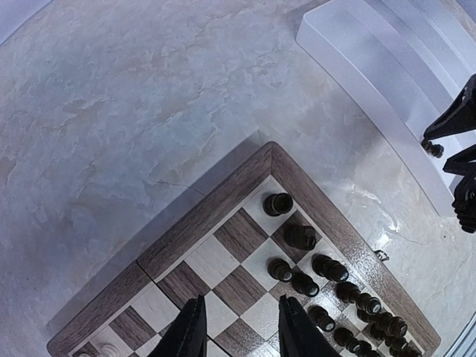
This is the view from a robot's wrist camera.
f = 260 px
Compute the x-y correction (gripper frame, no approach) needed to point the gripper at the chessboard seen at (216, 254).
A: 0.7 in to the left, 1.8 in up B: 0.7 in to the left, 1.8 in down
B
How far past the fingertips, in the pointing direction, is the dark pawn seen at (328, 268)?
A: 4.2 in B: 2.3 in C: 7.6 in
B
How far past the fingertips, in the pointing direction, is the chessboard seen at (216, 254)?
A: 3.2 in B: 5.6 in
A
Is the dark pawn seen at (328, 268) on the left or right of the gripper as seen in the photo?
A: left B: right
B
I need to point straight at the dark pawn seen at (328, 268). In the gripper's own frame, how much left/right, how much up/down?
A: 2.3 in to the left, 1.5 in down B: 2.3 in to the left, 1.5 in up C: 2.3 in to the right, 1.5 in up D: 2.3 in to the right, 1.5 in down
D
